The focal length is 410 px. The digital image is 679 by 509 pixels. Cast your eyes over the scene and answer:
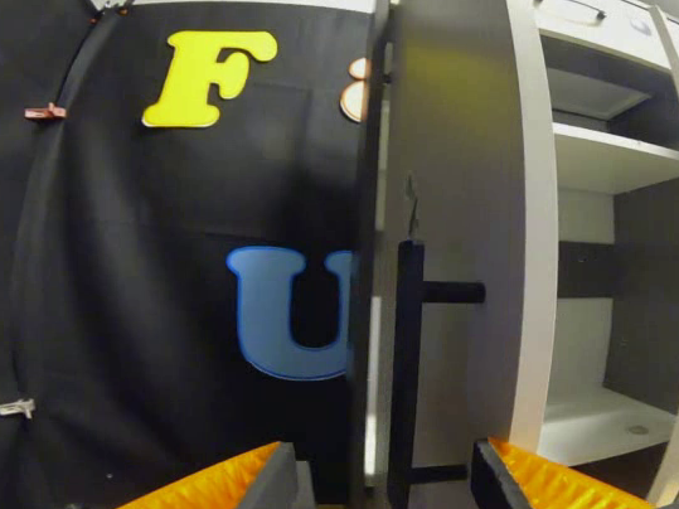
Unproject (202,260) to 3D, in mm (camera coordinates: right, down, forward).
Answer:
(-289, 13, 814)

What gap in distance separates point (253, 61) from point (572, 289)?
2.981 feet

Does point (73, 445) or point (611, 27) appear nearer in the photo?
point (611, 27)

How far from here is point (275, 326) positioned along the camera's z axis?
2.749 feet

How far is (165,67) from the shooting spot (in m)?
0.809

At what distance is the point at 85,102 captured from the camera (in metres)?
0.753

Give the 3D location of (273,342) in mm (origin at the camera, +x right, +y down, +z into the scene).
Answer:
(-143, 211, 836)

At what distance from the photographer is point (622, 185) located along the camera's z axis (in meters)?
0.593

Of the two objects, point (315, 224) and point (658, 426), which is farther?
point (315, 224)

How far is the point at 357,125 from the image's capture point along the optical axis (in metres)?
0.894

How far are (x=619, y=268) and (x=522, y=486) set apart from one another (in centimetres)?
74.8

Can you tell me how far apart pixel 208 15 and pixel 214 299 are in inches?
31.94

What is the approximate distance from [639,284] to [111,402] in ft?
3.672

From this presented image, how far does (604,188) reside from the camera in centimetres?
62.7

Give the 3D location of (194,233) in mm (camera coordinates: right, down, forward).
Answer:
(-307, -49, 813)

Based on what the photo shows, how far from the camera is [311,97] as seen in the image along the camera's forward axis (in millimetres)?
881

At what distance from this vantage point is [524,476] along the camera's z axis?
98mm

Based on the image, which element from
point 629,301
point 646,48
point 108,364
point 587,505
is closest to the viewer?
point 587,505

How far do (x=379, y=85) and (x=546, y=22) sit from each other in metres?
0.270

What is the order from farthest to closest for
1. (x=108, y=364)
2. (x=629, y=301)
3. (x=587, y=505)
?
(x=108, y=364) → (x=629, y=301) → (x=587, y=505)

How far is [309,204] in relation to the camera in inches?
34.02

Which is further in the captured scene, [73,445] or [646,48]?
[73,445]

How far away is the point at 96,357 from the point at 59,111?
629 millimetres
